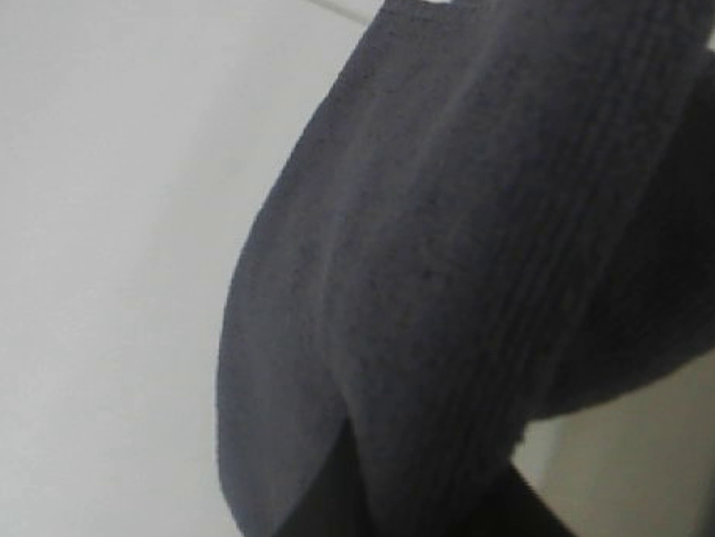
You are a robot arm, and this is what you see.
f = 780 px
[request] Which is further off, the surface at <24, 307> or the towel at pixel <523, 235>?
[reply] surface at <24, 307>
[request] Along the viewing direction, how far away is the surface at <113, 99> in cm? Leave out the unit.
[reply] 43.4
[request] Need to know the nearer one: the surface at <194, 79> or the surface at <665, 47>.
[reply] surface at <665, 47>
[request] So how far away from us is the surface at <7, 215> in this picture in cm? Leave out the unit.
[reply] 41.4
[request] what is distance of the surface at <645, 410> to the camera
[cm] Leave out the unit.
[reply] 43.6
[request] What's the z-distance of the surface at <388, 407> from the camera in cm? Leave out the unit.
[reply] 9.4
[request] Distance of the surface at <113, 99> relative to the towel at pixel <523, 235> in cm? Leave out the unit.
[reply] 39.0
